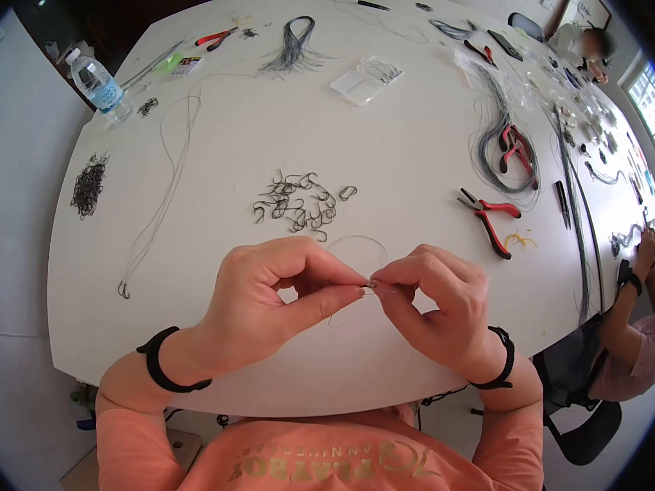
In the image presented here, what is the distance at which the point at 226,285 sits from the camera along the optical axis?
0.463ft

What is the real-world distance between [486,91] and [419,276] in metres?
0.494

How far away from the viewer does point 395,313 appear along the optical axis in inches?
6.59

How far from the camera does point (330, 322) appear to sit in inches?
8.76

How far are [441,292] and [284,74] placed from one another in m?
0.413

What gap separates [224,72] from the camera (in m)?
0.362

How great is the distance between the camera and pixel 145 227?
11.50 inches

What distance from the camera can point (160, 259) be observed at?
11.18 inches

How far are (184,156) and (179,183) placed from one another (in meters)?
0.048

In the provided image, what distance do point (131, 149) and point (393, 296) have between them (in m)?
0.466

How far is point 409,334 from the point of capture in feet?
0.546

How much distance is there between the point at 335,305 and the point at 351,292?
0.013m

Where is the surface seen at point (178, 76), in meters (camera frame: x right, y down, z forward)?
(-0.307, -0.361, 0.370)

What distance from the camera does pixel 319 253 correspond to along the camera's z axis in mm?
154

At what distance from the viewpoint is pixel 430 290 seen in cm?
14.5

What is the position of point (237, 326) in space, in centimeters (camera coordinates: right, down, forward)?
(-5.4, 5.0, 14.0)

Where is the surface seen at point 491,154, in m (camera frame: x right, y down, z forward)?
(0.279, -0.152, 0.337)
